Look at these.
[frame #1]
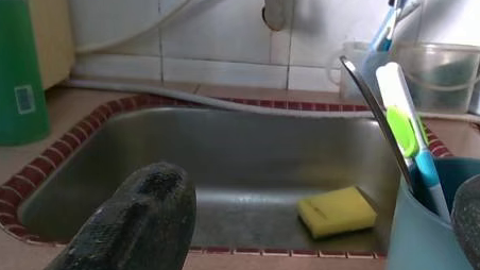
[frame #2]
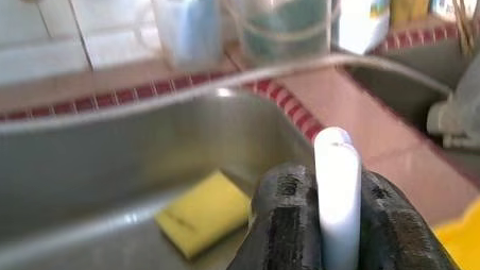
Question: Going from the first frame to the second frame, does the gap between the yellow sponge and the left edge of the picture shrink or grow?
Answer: shrink

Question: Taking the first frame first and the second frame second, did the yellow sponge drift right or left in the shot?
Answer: left

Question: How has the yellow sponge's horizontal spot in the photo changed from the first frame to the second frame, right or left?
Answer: left

